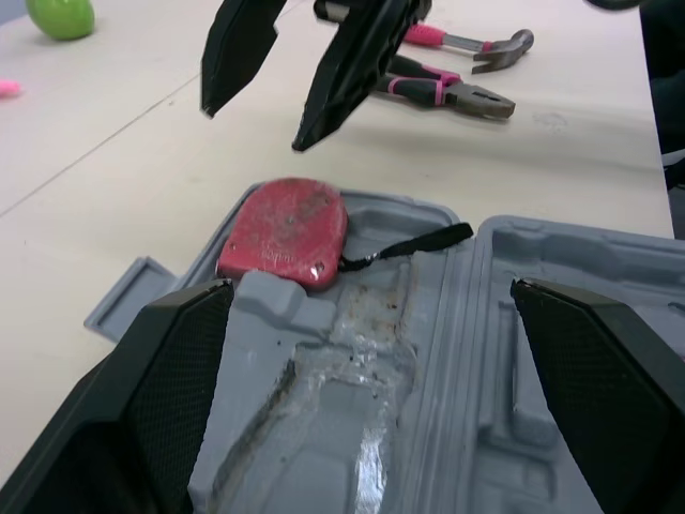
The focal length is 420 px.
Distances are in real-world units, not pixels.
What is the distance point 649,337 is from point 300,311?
0.476ft

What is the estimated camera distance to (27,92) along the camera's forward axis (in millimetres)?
408

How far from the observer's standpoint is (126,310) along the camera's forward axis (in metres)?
0.179

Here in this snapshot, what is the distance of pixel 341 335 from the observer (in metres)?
0.189

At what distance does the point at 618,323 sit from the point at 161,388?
75 millimetres

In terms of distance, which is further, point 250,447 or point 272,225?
point 272,225

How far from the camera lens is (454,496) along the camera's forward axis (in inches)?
5.22

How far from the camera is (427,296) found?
187mm

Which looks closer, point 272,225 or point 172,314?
point 172,314

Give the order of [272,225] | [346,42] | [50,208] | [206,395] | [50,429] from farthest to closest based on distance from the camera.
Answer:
[50,208]
[272,225]
[346,42]
[206,395]
[50,429]

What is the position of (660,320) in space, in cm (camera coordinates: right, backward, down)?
(13.9, -17.8, 2.7)

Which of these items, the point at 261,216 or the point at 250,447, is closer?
the point at 250,447

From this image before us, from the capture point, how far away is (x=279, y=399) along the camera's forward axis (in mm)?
169

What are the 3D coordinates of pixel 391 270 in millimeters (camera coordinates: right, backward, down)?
(26, -213, 6)

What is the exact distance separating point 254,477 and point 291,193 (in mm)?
137

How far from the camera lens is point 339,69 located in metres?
0.145

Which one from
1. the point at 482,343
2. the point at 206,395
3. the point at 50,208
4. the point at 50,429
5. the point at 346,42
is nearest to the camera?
the point at 50,429

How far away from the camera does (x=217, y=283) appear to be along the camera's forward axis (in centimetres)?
9.5

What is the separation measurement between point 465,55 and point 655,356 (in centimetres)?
41.8

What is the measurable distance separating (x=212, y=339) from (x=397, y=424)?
97 millimetres

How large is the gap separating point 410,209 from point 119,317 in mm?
147

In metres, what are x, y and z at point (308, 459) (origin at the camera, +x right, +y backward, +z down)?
(-0.011, -0.153, 0.074)

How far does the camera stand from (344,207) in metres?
0.224
